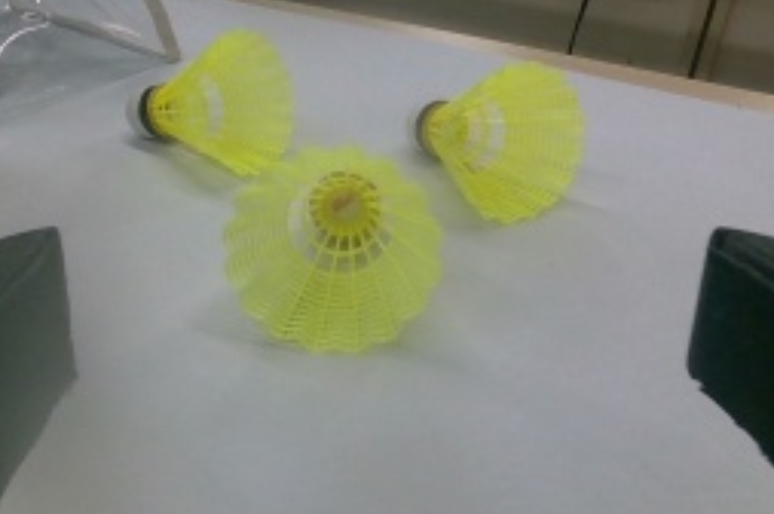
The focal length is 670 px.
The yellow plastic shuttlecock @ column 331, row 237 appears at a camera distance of 0.24 metres.
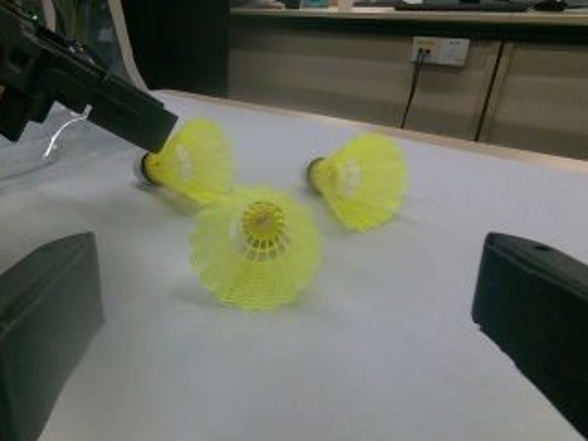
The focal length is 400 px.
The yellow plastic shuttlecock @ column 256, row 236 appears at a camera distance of 0.25 metres.
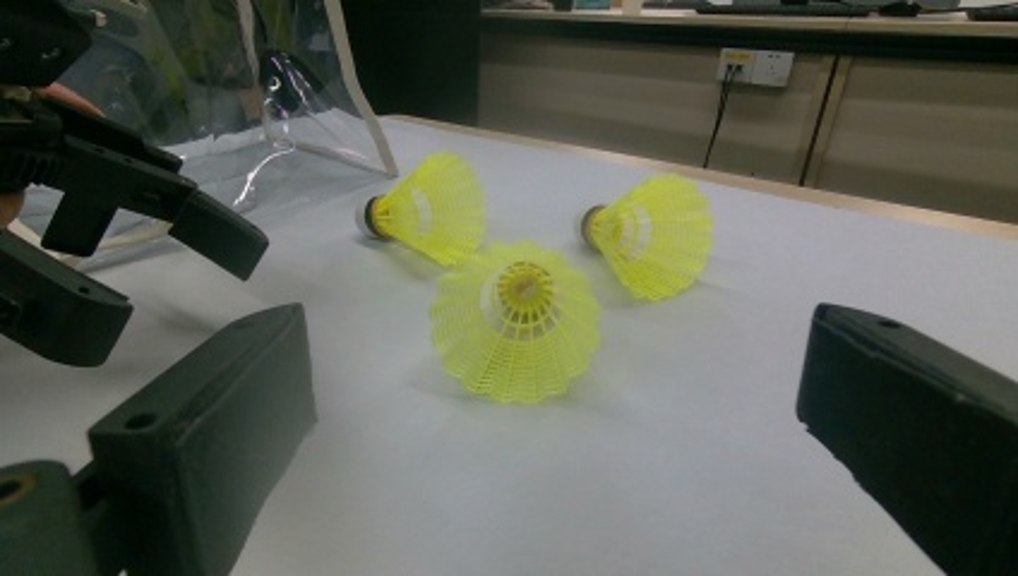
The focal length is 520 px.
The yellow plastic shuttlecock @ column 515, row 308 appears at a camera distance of 0.25 metres.
